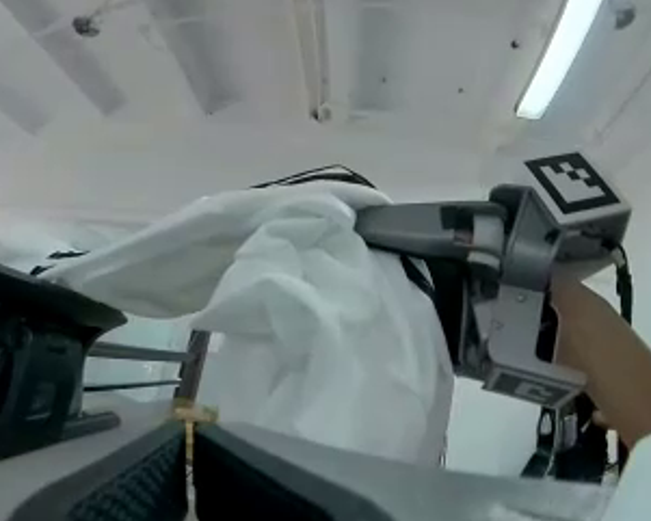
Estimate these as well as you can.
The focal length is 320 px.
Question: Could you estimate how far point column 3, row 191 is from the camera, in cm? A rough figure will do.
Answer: 295

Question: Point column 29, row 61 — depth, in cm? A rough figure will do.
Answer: 214

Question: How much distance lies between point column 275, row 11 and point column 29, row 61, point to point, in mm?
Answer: 2668

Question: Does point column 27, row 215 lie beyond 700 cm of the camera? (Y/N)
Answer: N

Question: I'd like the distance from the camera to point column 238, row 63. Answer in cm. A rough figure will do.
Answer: 275

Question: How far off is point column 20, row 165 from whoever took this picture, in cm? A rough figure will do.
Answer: 304

